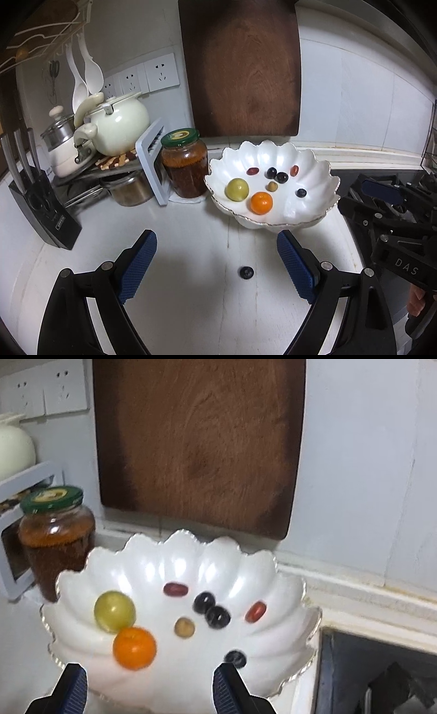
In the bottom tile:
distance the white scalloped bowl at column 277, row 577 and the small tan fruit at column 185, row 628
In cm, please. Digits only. 13.0
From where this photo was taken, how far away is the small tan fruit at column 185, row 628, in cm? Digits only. 33.2
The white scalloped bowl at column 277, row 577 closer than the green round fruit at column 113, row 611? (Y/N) N
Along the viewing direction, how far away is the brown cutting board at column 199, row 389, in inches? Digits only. 13.4
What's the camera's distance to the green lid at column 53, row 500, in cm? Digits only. 33.6
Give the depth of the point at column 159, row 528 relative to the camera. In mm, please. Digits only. 473
